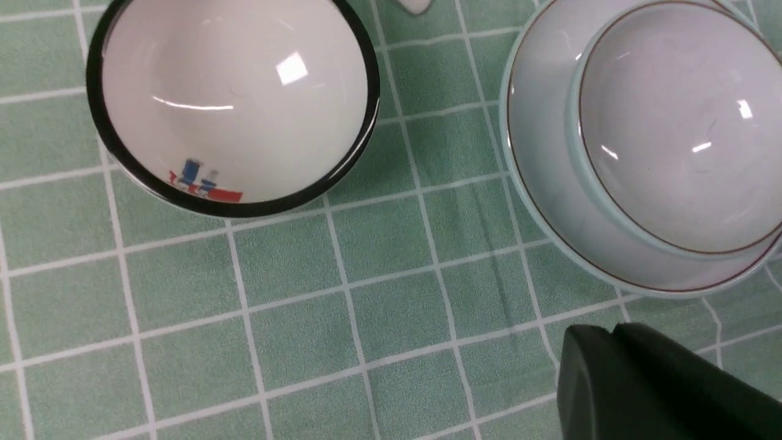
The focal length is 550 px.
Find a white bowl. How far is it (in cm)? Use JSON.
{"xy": [232, 91], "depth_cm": 25.4}
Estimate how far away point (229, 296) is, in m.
0.261
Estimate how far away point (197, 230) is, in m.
0.262
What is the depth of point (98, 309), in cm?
24.9
